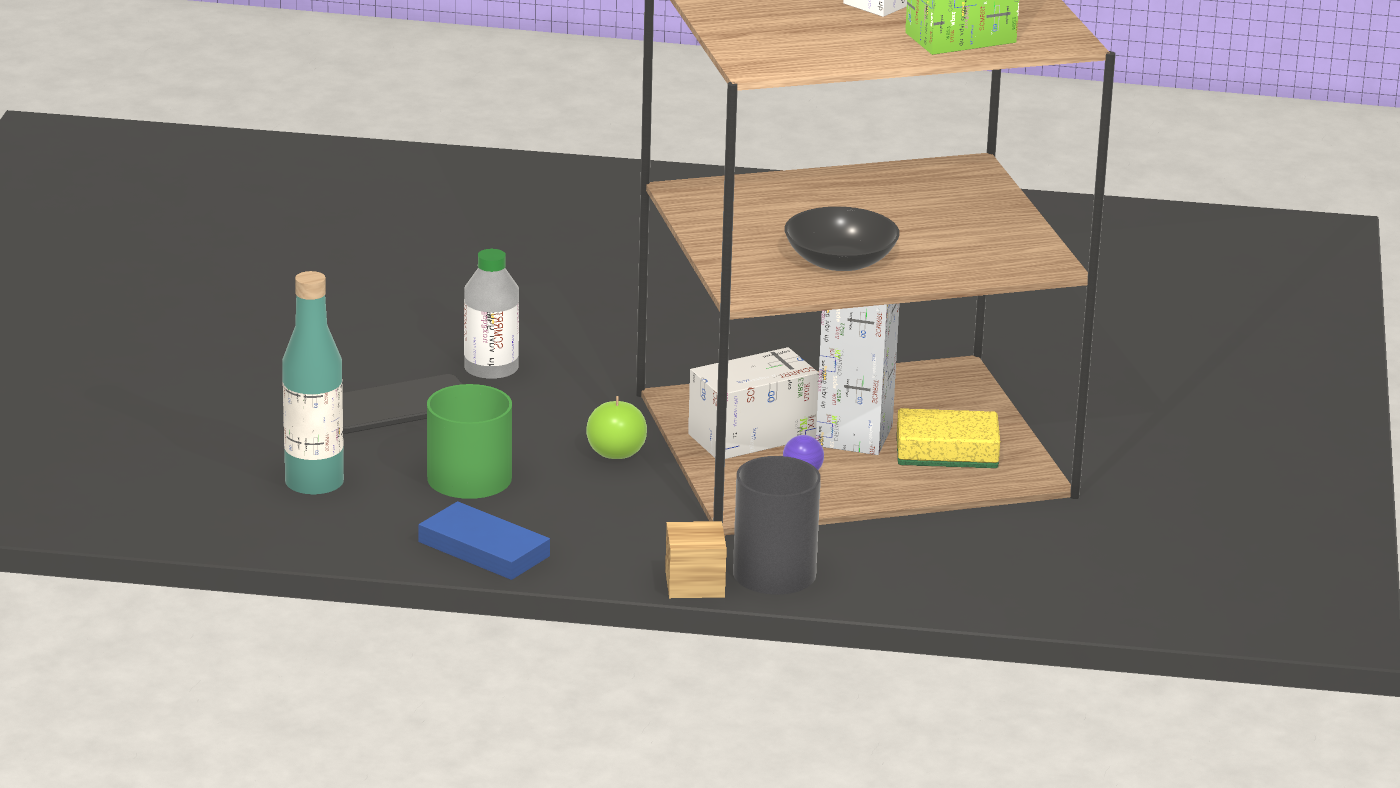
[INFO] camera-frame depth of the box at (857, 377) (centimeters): 409
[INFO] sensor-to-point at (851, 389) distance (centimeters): 410
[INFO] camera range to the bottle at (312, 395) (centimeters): 398
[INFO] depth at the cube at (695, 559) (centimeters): 385
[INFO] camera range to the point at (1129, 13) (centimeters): 722
